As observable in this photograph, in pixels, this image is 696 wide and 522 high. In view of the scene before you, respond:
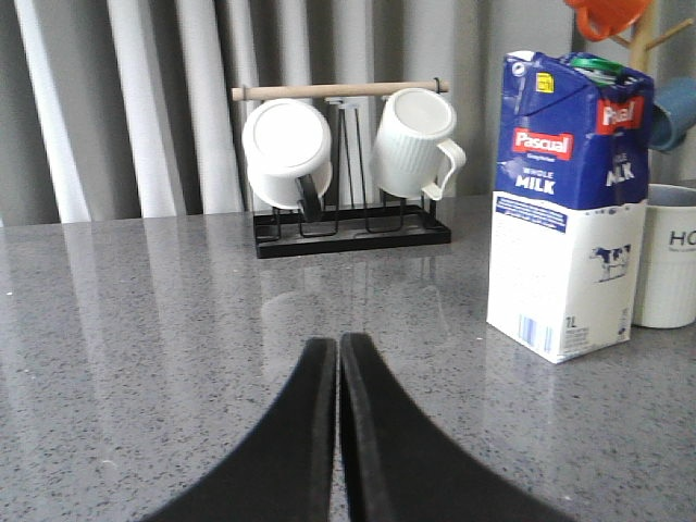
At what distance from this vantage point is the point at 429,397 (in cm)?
33.1

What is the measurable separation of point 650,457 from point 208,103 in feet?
2.015

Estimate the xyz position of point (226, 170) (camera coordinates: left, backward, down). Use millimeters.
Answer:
(168, -737, -92)

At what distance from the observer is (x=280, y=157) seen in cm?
50.3

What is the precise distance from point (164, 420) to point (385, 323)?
0.178 meters

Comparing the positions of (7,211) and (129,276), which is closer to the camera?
(129,276)

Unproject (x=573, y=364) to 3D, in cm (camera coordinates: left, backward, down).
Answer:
(-15.2, -36.2, 8.6)

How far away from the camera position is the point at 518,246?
0.375m

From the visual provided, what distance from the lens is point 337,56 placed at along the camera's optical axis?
0.728m

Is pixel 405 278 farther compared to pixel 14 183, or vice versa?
pixel 14 183

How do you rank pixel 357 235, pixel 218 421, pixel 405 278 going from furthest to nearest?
pixel 357 235, pixel 405 278, pixel 218 421

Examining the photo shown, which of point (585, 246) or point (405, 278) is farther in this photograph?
point (405, 278)

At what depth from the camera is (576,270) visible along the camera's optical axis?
34.0 cm

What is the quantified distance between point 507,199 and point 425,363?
12.8 cm

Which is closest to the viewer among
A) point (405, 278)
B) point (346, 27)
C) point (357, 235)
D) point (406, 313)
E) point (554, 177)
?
point (554, 177)

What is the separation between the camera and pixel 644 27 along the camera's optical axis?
63.0 cm

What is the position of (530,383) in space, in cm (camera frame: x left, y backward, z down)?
(-11.6, -34.3, 9.4)

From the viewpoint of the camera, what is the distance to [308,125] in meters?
0.514

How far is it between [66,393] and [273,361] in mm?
132

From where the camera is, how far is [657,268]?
1.267ft

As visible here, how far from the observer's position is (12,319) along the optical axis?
1.482ft

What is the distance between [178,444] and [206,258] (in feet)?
0.984

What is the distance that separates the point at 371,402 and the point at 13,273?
0.581 meters
